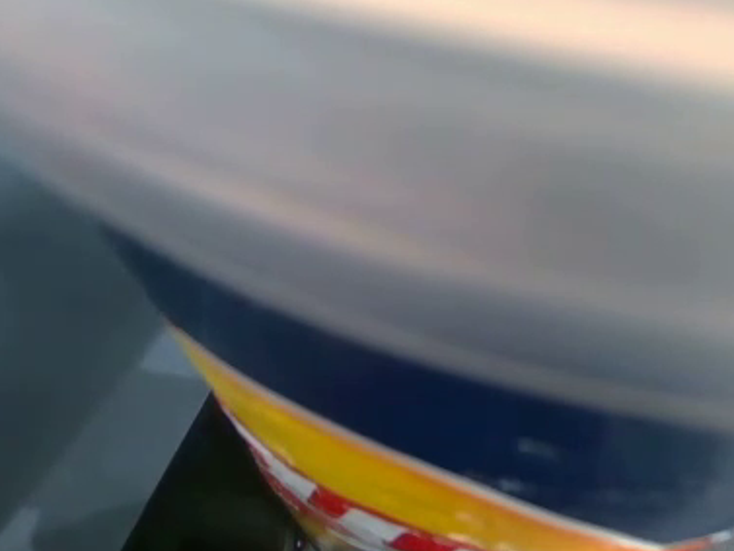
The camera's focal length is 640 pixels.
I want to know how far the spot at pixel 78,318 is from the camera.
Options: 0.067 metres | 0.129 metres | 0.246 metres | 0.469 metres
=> 0.246 metres
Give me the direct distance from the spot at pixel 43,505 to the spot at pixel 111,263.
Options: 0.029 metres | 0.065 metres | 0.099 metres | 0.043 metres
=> 0.099 metres
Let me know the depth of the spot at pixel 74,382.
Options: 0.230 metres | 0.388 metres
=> 0.230 metres
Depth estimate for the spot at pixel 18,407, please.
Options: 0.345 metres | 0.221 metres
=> 0.221 metres
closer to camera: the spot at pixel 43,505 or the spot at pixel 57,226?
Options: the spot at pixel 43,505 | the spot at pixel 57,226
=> the spot at pixel 43,505
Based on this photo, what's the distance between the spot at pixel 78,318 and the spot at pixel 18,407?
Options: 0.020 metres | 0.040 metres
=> 0.040 metres
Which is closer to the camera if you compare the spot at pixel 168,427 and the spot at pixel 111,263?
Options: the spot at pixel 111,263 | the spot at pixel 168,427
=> the spot at pixel 168,427
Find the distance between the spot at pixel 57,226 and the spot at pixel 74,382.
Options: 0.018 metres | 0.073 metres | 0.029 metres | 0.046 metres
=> 0.073 metres
